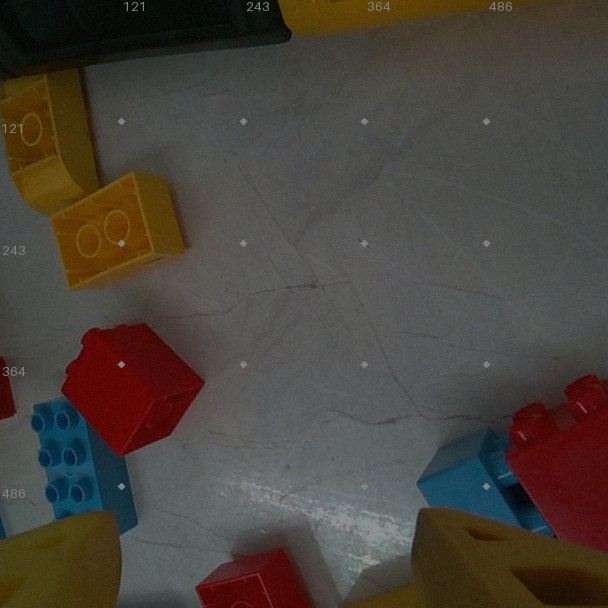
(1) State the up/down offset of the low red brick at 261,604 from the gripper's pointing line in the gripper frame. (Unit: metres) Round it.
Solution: Down 0.10m.
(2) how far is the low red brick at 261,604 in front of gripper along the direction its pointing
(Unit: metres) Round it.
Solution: 0.06m.
